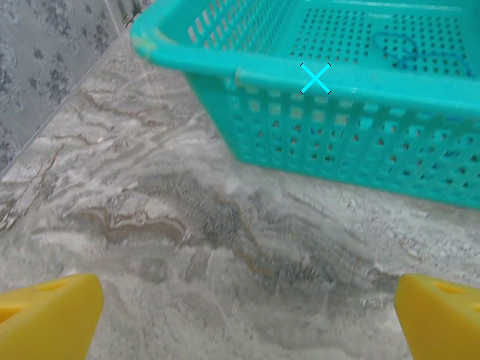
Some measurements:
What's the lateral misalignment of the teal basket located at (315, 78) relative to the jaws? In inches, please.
I'd say 1.0 inches to the right.
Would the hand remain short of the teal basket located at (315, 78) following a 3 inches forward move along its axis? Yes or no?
no
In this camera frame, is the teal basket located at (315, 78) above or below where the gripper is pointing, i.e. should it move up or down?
Should be up.
